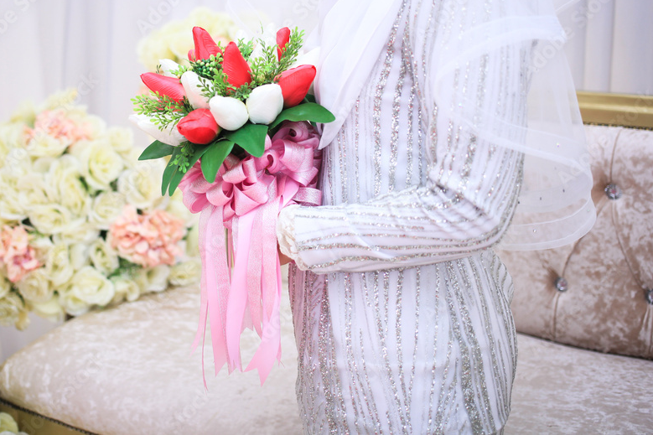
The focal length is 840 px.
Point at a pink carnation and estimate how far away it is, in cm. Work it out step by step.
Pixel: (147, 236)
Edges: (109, 231), (183, 238)
Size in pixels = √((183 − 109)² + (238 − 231)²) = 74 px
Physical size ≈ 11.9 cm
Depth = focal length × physical size / size in pixels = 840 × 11.9 / 74 = 135.1 cm
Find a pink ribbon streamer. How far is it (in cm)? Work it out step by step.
Pixel: (249, 240)
Edges: (219, 371), (284, 125)
Size in pixels = √((284 − 219)² + (371 − 125)²) = 254 px
Physical size ≈ 25.0 cm
Depth = focal length × physical size / size in pixels = 840 × 25.0 / 254 = 82.7 cm
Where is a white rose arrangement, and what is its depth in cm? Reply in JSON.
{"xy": [55, 219], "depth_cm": 130.5}
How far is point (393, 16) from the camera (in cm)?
75.7
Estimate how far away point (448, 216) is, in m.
0.732
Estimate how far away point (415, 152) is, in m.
0.780
